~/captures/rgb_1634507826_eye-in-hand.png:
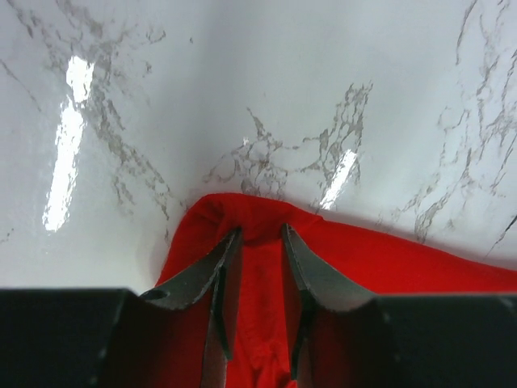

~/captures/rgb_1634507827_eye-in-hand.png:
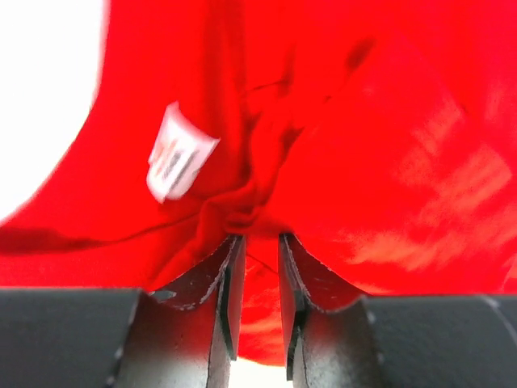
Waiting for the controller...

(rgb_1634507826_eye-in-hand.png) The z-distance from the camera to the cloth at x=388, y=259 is 0.183 m.
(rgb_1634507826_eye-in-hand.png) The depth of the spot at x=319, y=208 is 0.162 m.
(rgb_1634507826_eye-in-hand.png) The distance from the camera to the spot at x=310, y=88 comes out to 0.134 m.
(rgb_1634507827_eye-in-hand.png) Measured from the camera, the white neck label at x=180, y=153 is 0.115 m away.
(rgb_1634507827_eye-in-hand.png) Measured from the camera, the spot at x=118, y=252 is 0.136 m away.
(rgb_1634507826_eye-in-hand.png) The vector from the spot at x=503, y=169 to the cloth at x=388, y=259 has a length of 0.087 m.
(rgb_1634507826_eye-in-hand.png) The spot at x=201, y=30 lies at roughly 0.114 m from the camera.
